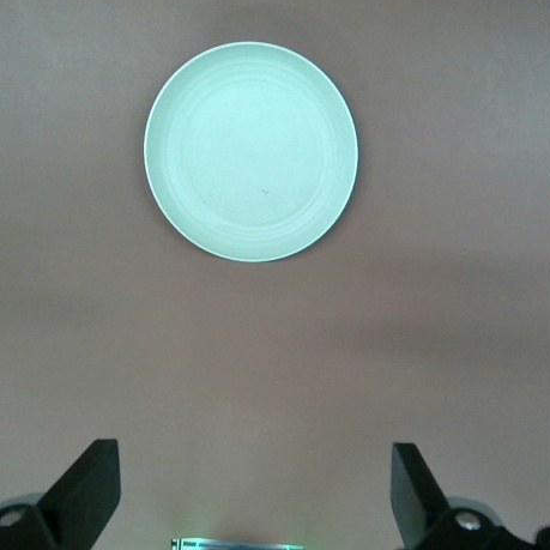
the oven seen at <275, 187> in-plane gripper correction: Oven not visible.
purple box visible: NO.
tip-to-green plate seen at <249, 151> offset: 3.0 cm to the left; 16.3 cm up; 36.7 cm forward.
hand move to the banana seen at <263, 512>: No banana in this image.
